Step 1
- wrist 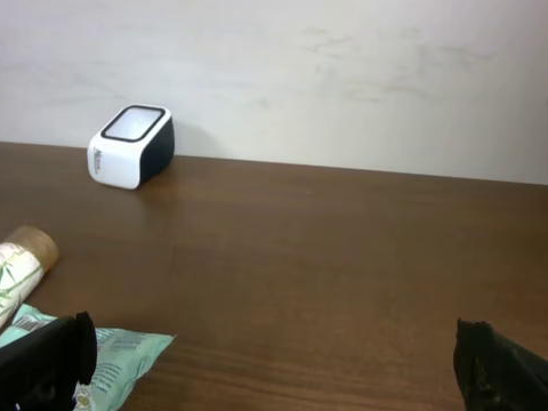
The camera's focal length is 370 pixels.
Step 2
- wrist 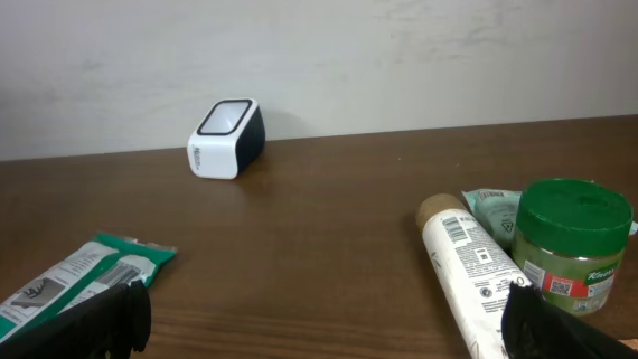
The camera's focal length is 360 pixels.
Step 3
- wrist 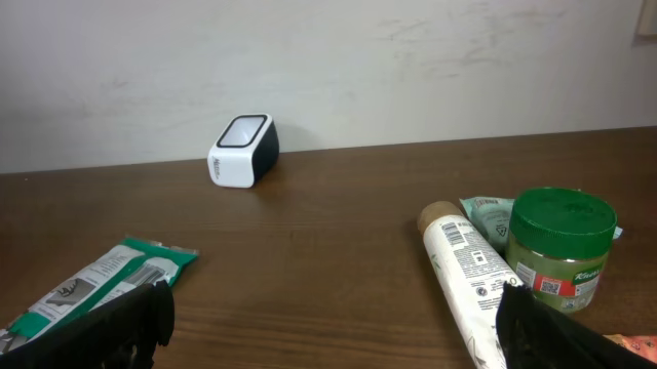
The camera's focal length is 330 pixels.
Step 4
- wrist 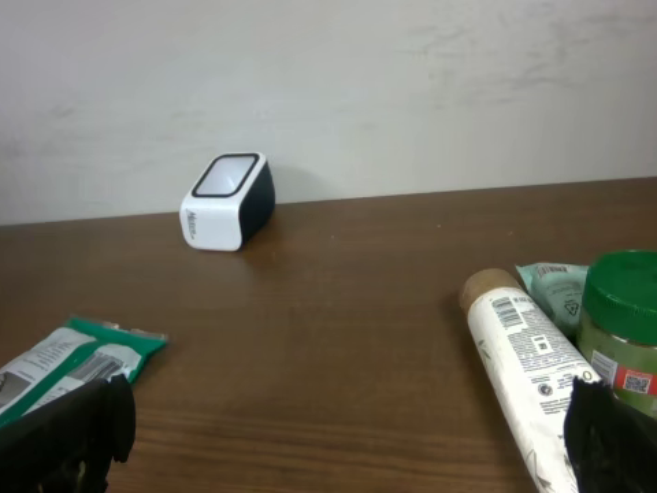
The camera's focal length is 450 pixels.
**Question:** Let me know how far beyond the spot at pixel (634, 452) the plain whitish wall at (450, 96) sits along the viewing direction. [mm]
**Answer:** It's 486 millimetres farther away.

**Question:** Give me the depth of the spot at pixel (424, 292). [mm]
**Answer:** 419 millimetres or so.

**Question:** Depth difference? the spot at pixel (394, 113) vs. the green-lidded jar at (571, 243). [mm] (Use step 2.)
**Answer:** It's 372 millimetres farther away.

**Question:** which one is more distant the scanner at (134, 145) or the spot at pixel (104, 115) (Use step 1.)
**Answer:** The spot at pixel (104, 115) is the more distant one.

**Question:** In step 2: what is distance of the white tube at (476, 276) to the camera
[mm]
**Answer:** Depth: 253 millimetres.

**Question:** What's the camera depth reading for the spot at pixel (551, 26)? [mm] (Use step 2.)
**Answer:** About 515 millimetres.

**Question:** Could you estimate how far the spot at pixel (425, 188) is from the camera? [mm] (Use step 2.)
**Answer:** Roughly 457 millimetres.

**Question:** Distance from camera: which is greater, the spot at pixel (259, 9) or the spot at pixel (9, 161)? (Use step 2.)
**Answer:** The spot at pixel (9, 161) is the farther one.

